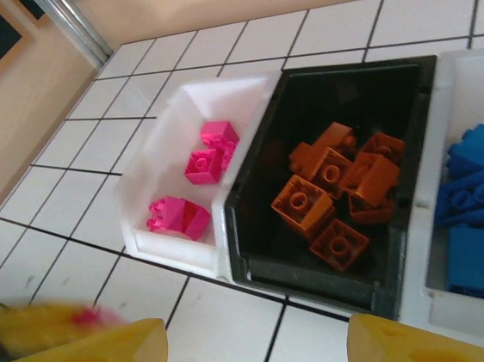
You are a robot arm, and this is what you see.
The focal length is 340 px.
To line the gripper up with the black bin at pixel x=317, y=287, it needs to move 0.044 meters to the right.
Looking through the camera, the black bin at pixel x=317, y=287 is about 0.229 meters away.
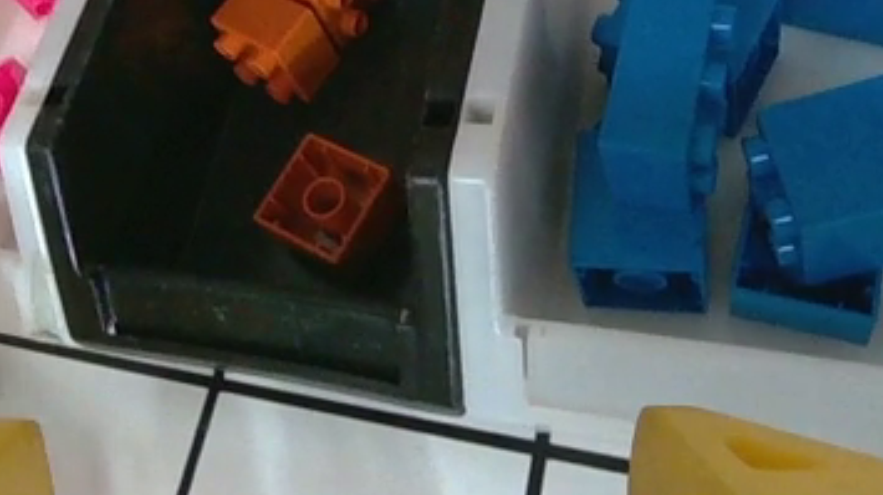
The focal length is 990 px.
To line the gripper up with the black bin at pixel x=143, y=247, it needs to move 0.055 meters to the left.
Looking through the camera, the black bin at pixel x=143, y=247 is about 0.304 meters away.
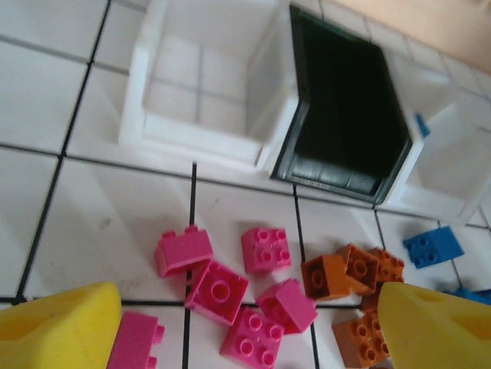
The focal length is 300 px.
To line the gripper up with the pink bricks at pixel x=221, y=290, it needs to move 0.017 meters to the left.
Looking through the camera, the pink bricks at pixel x=221, y=290 is about 0.203 meters away.
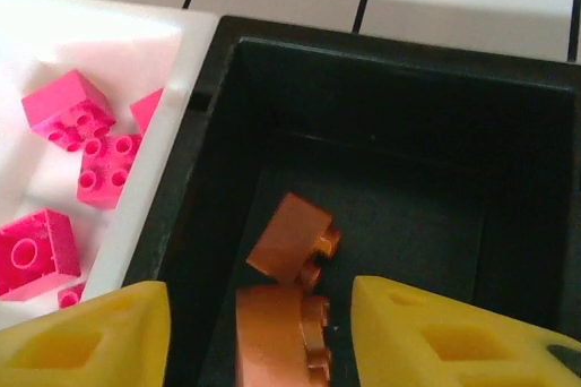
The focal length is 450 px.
To line the gripper up with the black bin at pixel x=396, y=71, it needs to move 0.044 meters to the right.
Looking through the camera, the black bin at pixel x=396, y=71 is about 0.140 meters away.
